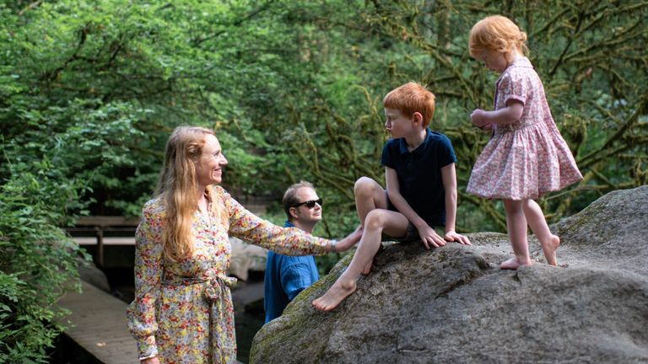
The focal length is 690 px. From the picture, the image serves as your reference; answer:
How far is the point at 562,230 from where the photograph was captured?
414cm

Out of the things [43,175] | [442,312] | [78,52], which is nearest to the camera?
[442,312]

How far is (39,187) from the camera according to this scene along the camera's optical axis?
6.32 meters

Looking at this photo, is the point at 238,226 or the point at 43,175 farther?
the point at 43,175

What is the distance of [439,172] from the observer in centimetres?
335

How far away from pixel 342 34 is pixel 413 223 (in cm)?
798

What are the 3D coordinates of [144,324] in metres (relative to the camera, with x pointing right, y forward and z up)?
(-0.82, 3.16, -0.65)

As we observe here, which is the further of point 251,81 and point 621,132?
point 251,81

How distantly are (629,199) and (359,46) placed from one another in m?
7.72

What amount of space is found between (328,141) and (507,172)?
5697 millimetres

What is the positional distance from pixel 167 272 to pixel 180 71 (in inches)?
246

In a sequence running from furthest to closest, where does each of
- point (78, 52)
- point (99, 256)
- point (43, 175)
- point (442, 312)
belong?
point (99, 256) → point (78, 52) → point (43, 175) → point (442, 312)

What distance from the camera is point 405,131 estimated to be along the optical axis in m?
3.31

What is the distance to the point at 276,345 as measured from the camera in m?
3.67

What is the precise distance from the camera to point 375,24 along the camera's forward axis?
8.57 meters

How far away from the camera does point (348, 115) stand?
31.0ft

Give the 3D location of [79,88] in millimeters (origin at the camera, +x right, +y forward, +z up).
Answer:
(-3149, 8945, 1202)

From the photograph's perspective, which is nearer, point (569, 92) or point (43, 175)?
point (43, 175)

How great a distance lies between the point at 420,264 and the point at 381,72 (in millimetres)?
6299

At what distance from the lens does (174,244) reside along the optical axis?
315cm

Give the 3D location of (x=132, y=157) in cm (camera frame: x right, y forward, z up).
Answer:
(-322, 1163, 40)

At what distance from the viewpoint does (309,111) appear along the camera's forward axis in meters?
9.33

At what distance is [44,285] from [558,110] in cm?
525
